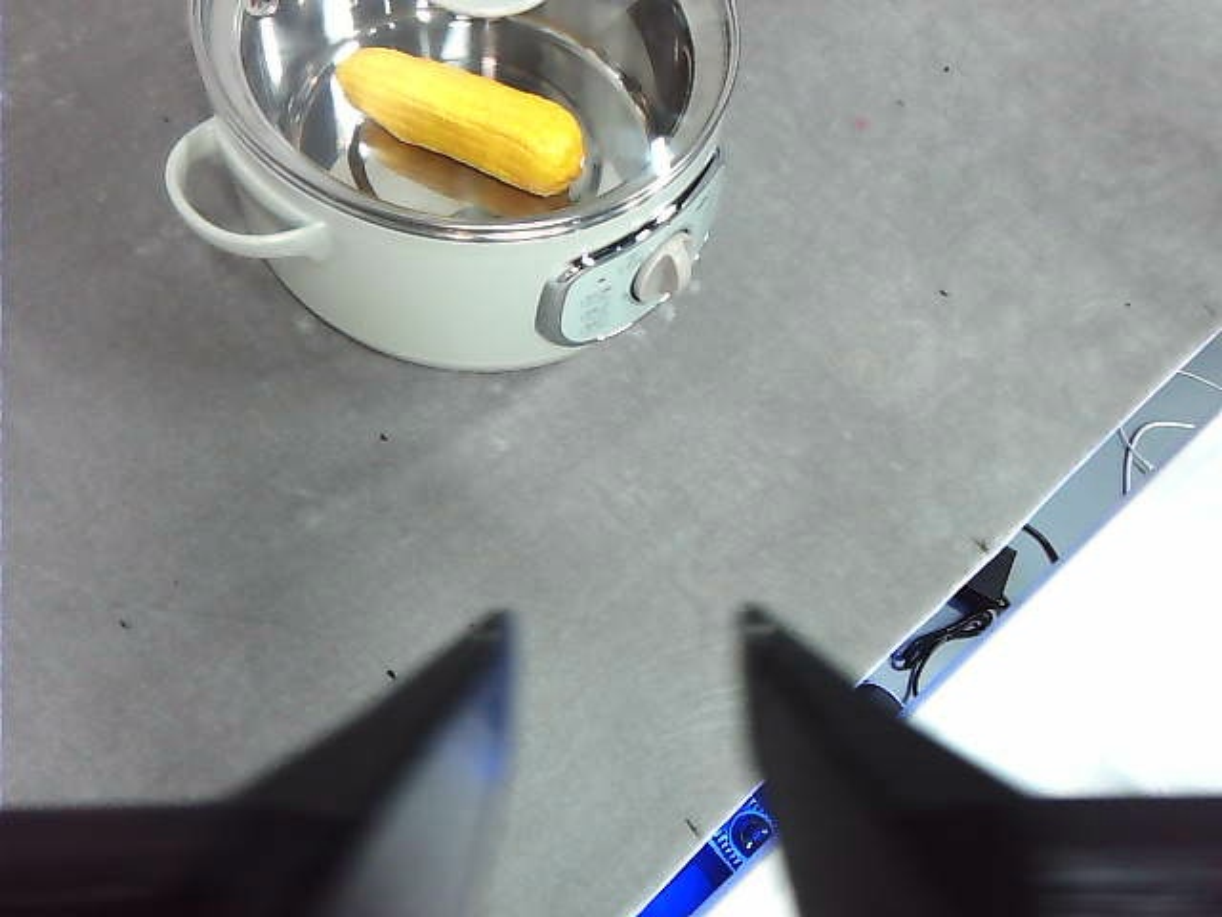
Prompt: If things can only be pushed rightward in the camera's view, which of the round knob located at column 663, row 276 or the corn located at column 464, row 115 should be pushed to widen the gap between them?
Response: the round knob

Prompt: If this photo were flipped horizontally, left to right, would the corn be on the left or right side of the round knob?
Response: right

